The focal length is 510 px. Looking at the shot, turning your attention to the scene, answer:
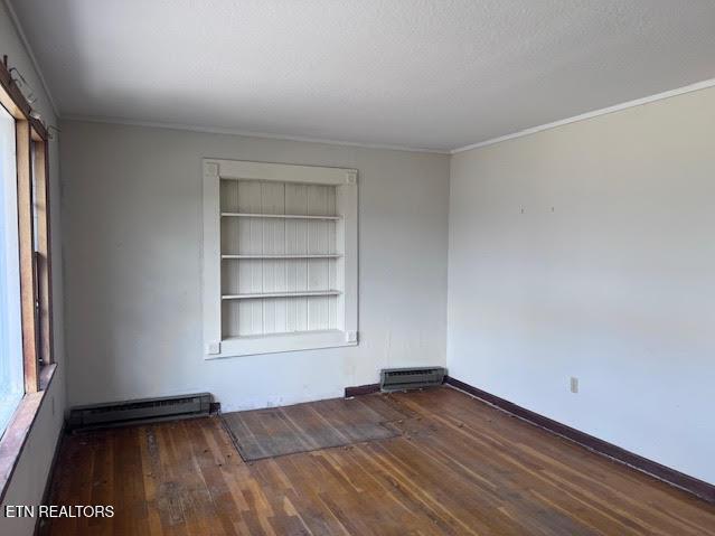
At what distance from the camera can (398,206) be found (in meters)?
5.00

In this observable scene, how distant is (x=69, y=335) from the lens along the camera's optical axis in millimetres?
3842

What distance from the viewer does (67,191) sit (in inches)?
150

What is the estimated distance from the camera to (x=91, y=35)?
2.31 meters

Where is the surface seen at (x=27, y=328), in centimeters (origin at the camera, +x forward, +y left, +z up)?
(256, 165, -30)

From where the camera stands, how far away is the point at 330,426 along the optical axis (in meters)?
4.05

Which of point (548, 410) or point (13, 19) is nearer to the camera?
point (13, 19)

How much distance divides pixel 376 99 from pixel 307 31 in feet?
3.63

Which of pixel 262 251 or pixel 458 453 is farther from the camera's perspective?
pixel 262 251

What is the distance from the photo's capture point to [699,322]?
3.00 meters

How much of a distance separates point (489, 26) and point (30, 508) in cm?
294

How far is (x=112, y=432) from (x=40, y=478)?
4.13 ft

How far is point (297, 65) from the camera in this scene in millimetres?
2684

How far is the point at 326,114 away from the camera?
12.2ft

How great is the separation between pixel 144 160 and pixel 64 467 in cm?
226

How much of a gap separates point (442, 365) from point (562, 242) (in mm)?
1970

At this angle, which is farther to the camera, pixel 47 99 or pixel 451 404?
pixel 451 404

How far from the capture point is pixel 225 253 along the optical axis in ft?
14.6

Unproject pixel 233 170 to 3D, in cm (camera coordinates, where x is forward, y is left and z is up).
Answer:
(428, 104, 81)

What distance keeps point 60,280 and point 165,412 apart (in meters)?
1.28

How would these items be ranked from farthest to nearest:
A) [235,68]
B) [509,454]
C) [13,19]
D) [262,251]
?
[262,251], [509,454], [235,68], [13,19]

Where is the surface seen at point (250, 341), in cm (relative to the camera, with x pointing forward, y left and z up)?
(441, 92, -63)

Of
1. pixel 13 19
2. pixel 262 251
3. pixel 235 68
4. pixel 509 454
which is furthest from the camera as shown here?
pixel 262 251
